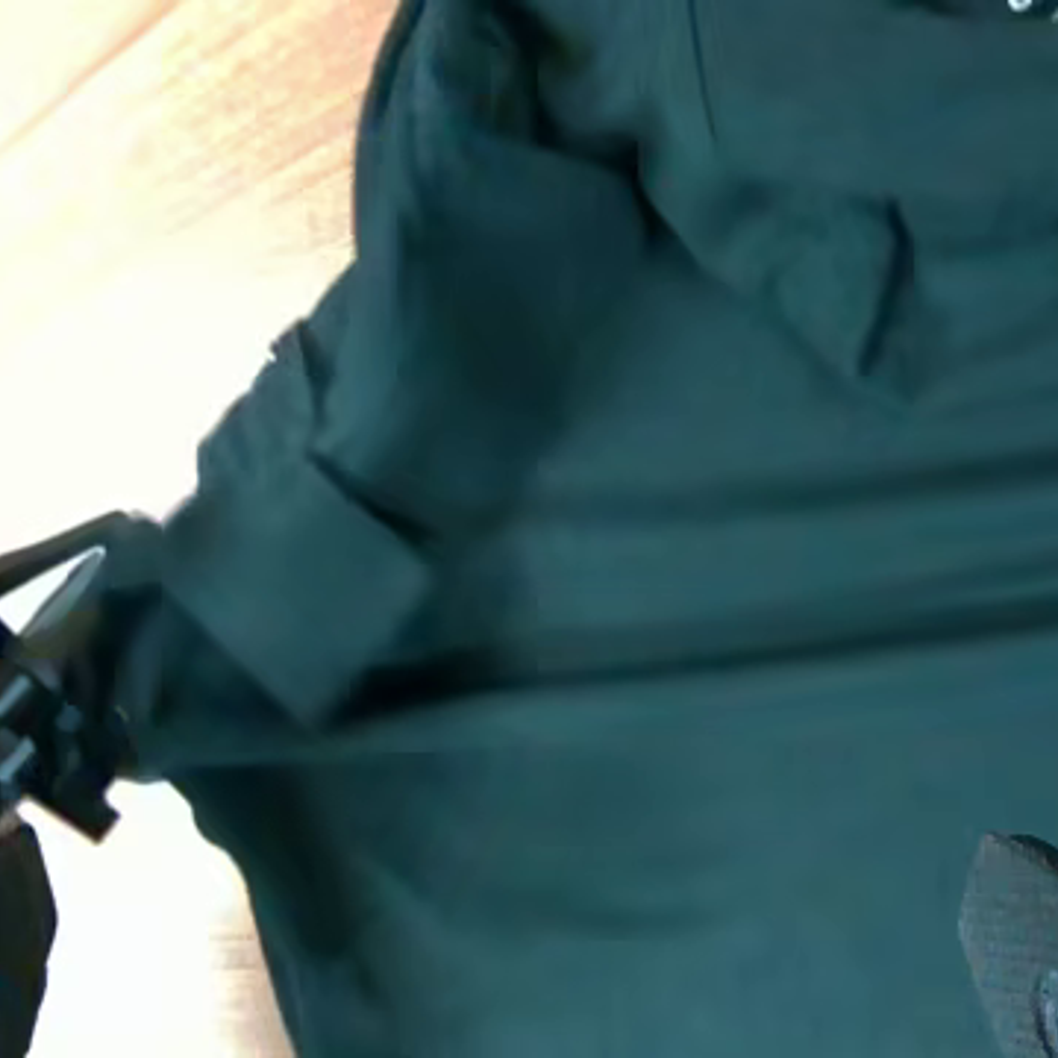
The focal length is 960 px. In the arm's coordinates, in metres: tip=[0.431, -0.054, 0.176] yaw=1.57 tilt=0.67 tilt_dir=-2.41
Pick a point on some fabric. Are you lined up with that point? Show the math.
Fabric: pixel (821, 512)
Where the gripper would land if lowered vertically: (855, 688)
Gap right in the image ~ -0.009 m
Gap up in the image ~ 0.048 m
Image right, in the arm's axes = (cos(yaw), sin(yaw)) = (cos(1.57), sin(1.57)) = (0.001, 1.000)
Image up, in the arm's axes = (-sin(yaw), cos(yaw)) = (-1.000, 0.001)
Move = gap right * image right + gap up * image up = -0.009 * (0.001, 1.000) + 0.048 * (-1.000, 0.001) = (-0.048, -0.009) m
Target = tip + move = (0.431, -0.054) + (-0.048, -0.009) = (0.383, -0.063) m
Length of the move = sqrt((-0.048)**2 + (-0.009)**2) = 0.049 m
Lined up (within 0.02 m)? 0.049 >= 0.02, so no
